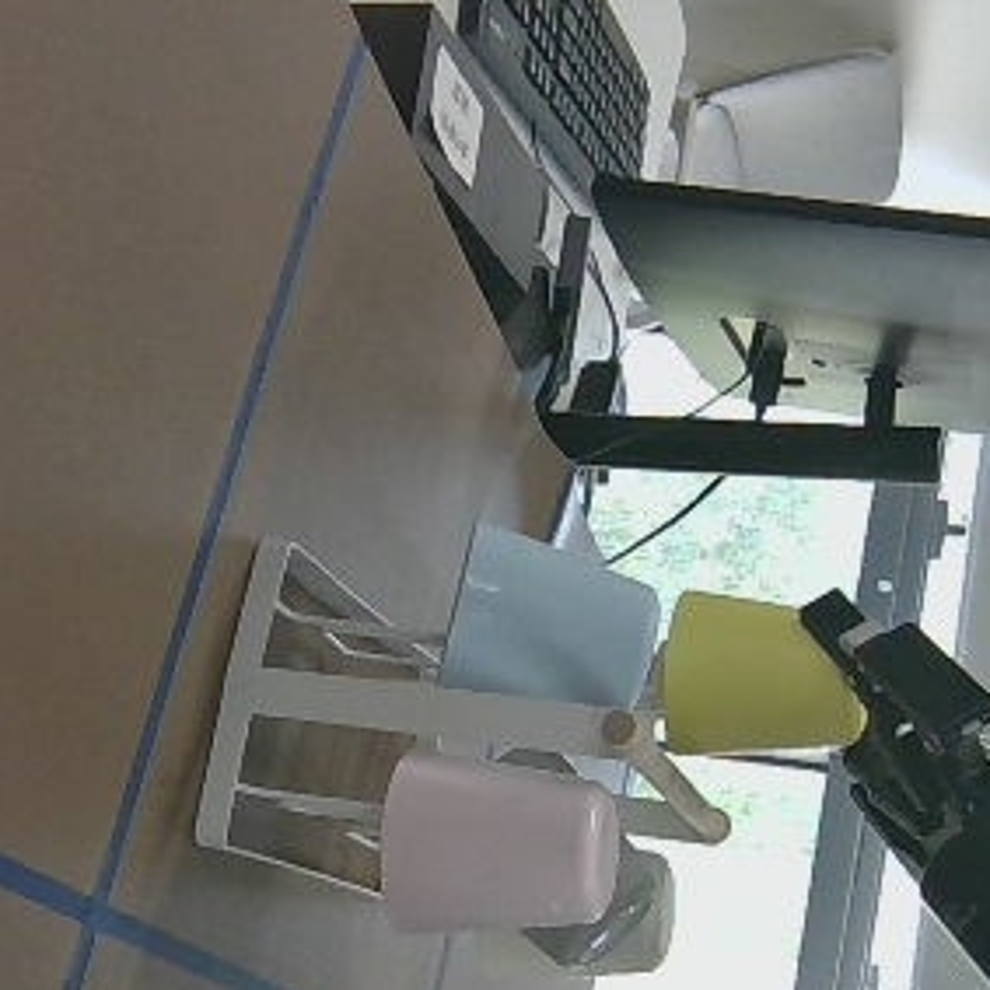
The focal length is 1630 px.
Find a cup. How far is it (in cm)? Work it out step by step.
Location: (753, 673)
Endpoints: (764, 603), (764, 750)
Apparent size = 750 - 603 = 147 px
Physical size ≈ 6.6 cm
Distance from the camera = focal length · physical size / apparent size = 1630 · 6.6 / 147 = 73.2 cm
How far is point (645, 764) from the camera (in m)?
0.633
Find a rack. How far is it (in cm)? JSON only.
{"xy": [274, 739], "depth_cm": 71.2}
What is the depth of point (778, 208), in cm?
93.0
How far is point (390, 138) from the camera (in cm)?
75.6
